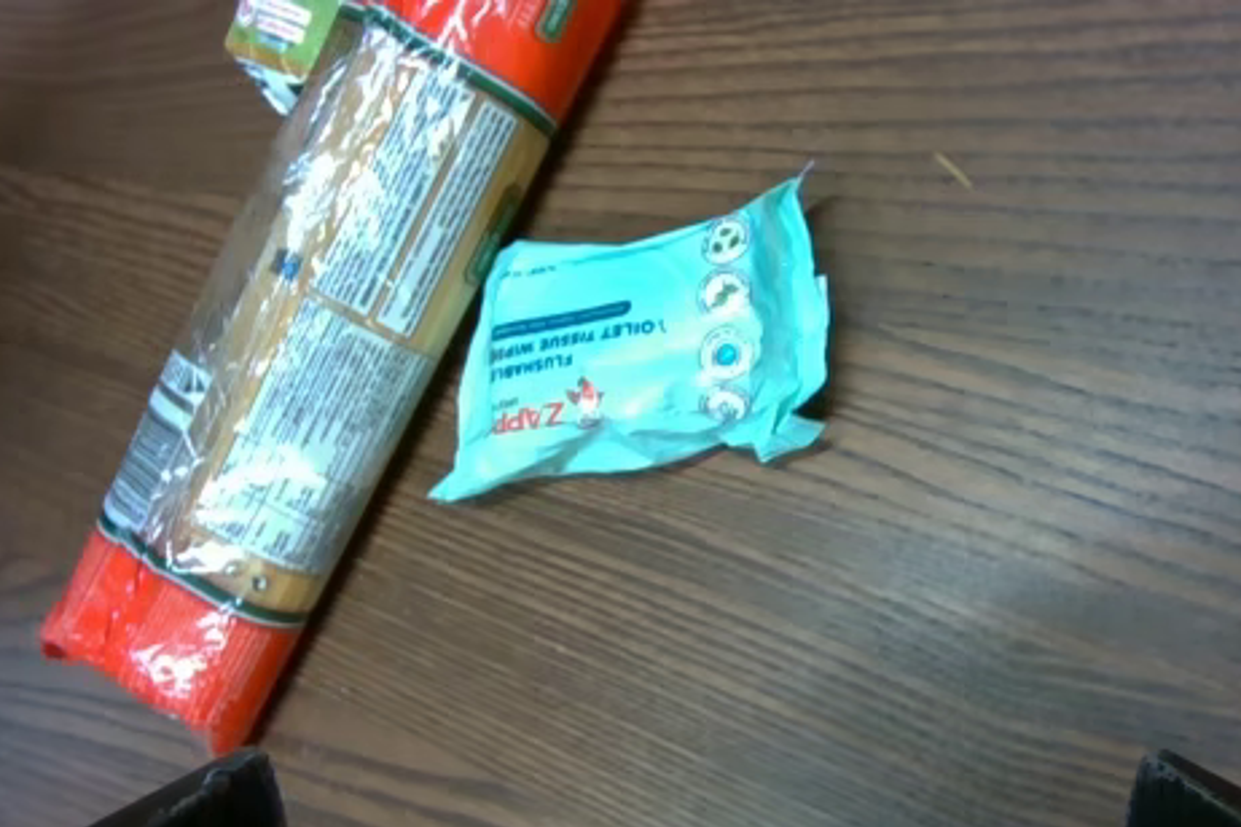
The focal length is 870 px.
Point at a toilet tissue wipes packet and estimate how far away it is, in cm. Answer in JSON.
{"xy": [648, 339], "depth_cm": 22.9}
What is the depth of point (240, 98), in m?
0.348
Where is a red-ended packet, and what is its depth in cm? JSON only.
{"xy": [423, 122], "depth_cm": 25.5}
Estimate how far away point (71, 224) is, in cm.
37.8
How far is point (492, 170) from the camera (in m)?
0.263
